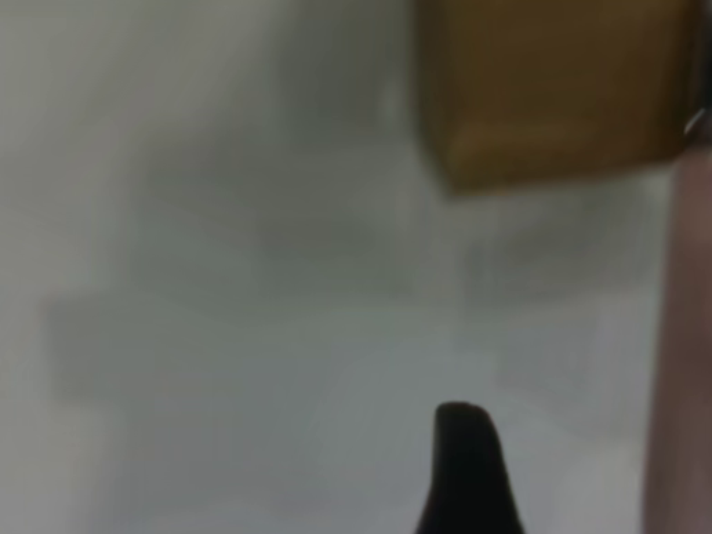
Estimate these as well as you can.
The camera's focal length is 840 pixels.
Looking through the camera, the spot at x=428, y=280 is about 0.158 meters away.
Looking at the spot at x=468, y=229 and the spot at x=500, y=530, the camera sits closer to the spot at x=500, y=530.
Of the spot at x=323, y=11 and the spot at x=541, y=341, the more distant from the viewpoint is the spot at x=541, y=341.
